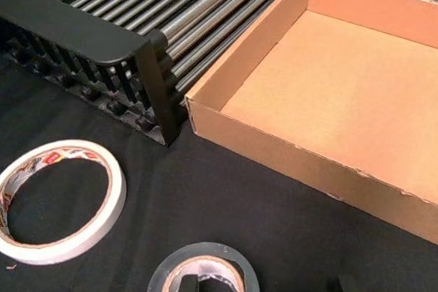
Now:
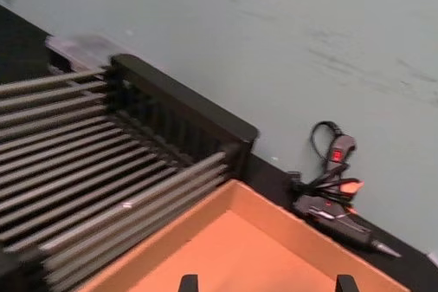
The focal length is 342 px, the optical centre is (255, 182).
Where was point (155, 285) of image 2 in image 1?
[260, 82]
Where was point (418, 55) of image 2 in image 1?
out of view
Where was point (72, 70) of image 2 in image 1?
out of view
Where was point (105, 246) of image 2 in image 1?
[209, 41]
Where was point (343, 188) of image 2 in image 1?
out of view
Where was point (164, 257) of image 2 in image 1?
[261, 58]
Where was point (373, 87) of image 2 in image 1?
out of view
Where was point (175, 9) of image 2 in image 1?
out of view
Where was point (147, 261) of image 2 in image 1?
[248, 58]
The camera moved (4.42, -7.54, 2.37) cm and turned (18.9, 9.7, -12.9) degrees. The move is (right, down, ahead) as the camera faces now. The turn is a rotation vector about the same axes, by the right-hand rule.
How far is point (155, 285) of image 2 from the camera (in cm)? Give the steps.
In image 1: (260, 82)
Lens distortion: small
Corrected for the turn = (260, 82) rotated by (-18.9, -9.7, 12.9) degrees = (212, 194)
Parallax in y = 194 - 285 = -91 px
Pixels from centre = 194 - 182 = 12 px
Depth = (focal length * move down - pixels from centre * move ahead) / parallax = (342 * (-7.54) - 12 * 2.37) / (-91) = (-2578.68 - 28.44) / (-91) = -2607.12 / (-91) = 28.6 cm
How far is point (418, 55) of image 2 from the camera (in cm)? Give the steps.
In image 1: out of view, so can't triangulate
Estimated depth ~ 31.3 cm
